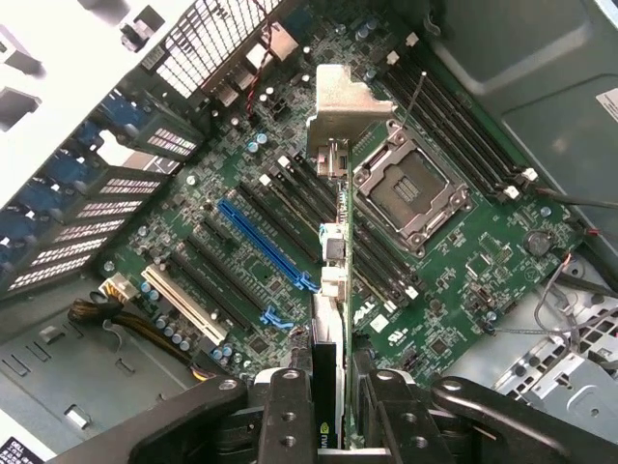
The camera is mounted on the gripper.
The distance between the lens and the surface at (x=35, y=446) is 7.1 inches.
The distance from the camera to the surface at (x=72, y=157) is 7.7 inches.
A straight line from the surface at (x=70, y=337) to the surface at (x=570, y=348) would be 15.4 inches long.
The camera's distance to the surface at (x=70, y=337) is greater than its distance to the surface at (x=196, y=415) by 6.2 inches.
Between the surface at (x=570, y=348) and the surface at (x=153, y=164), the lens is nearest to the surface at (x=153, y=164).
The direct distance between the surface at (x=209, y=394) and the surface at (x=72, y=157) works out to 6.3 inches.
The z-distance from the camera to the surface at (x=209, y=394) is 3.9 inches.
